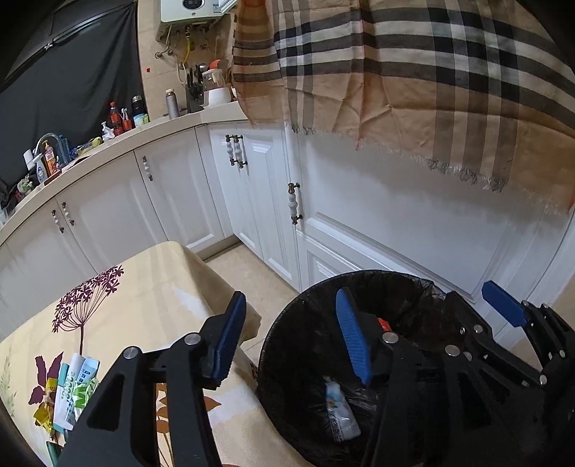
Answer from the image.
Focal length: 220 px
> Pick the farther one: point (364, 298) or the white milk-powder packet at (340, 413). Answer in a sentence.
Of point (364, 298) and the white milk-powder packet at (340, 413), the one sitting further away is point (364, 298).
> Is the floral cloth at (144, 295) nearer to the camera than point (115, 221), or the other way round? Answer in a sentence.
From the camera's viewpoint, the closer of point (115, 221) and the floral cloth at (144, 295) is the floral cloth at (144, 295).
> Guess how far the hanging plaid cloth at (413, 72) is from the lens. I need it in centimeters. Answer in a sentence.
In this image, the depth of the hanging plaid cloth at (413, 72) is roughly 16.6 centimeters.
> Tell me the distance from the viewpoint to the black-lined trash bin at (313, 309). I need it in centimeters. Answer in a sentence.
The black-lined trash bin at (313, 309) sits 28.8 centimeters from the camera.
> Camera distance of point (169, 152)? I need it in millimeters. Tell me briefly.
The distance between the lens and point (169, 152) is 801 millimeters.
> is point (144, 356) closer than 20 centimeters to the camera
yes
